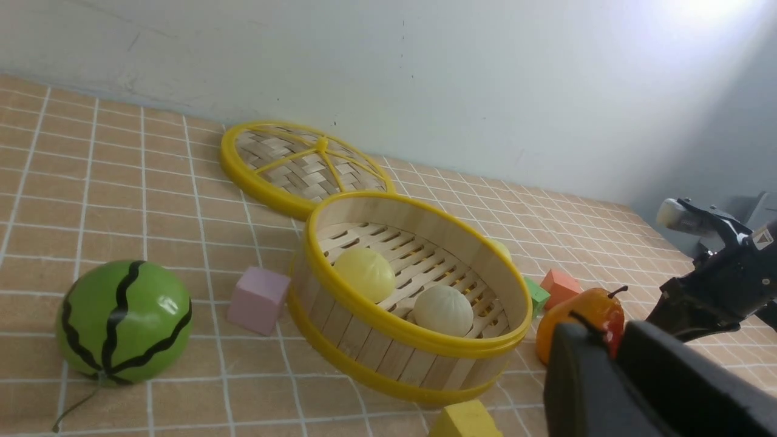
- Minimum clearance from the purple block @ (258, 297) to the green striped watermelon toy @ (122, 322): 66 millimeters
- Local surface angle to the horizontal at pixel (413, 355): 88°
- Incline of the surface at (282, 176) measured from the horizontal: 15°
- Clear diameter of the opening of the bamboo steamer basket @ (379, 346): 216 millimeters
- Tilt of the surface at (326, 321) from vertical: 2°
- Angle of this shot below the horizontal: 26°
